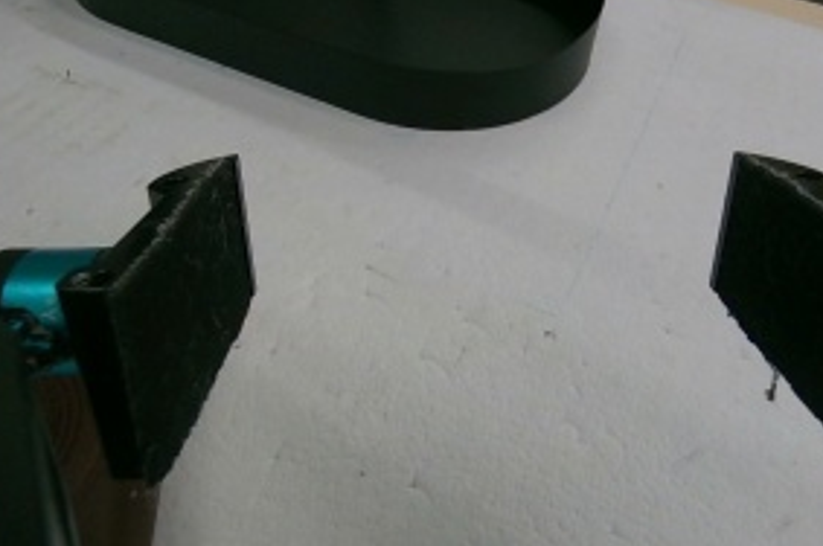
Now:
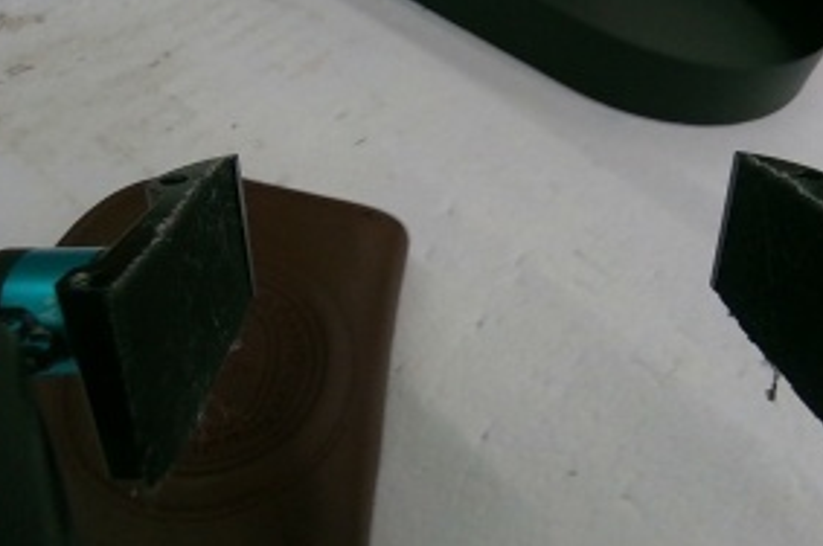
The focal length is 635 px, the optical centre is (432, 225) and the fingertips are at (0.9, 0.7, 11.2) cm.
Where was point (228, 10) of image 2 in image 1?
[25, 100]
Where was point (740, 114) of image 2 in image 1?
[523, 111]
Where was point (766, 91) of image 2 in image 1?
[545, 84]
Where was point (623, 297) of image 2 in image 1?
[414, 300]
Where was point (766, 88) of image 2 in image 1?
[544, 82]
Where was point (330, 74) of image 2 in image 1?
[127, 144]
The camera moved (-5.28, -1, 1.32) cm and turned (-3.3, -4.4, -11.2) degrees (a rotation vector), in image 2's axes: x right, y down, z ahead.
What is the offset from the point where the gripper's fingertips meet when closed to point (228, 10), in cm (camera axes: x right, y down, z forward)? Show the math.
Same point in image 1: (25, 100)
Lens distortion: small
Without the rotation = (25, 100) rotated by (3.3, 4.4, 11.2) degrees = (119, -2)
Parallax in x = 119 - 228 = -109 px
Pixels from centre = 119 - 432 = -313 px
Depth = (focal length * move right - pixels from centre * move ahead) / parallax = (635 * (-5.28) - (-313) * 1.32) / (-109) = (-3352.8 - (-413.16)) / (-109) = -2939.64 / (-109) = 27.0 cm
Right of the camera = (x - centre x) * depth / focal length = (228 - 432) * 27.0 / 635 = -8.7 cm
Down from the camera = (y - centre y) * depth / focal length = (10 - 225) * 27.0 / 635 = -9.1 cm
From the fingertips = (right, down, depth) - fingertips = (-8.7, -9.1, 27.0) - (0.9, 0.7, 11.2) = (-9.6, -9.8, 15.8) cm
If I closed now, would that point be between the fingertips? no
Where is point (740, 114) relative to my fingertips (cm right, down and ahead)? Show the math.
Same point in image 1: (523, 111)
Lens distortion: small
Without the rotation = (523, 111) rotated by (3.3, 4.4, 11.2) degrees = (599, 96)
Parallax in x = 599 - 740 = -141 px
Pixels from centre = 599 - 432 = 167 px
Depth = (focal length * move right - pixels from centre * move ahead) / parallax = (635 * (-5.28) - 167 * 1.32) / (-141) = (-3352.8 - 220.44) / (-141) = -3573.24 / (-141) = 25.3 cm
Right of the camera: about 12.4 cm
Down from the camera: about -4.5 cm
From the fingertips = (right, down, depth) - fingertips = (12.4, -4.5, 25.3) - (0.9, 0.7, 11.2) = (11.5, -5.2, 14.1) cm
If I closed now, would that point be between the fingertips? no
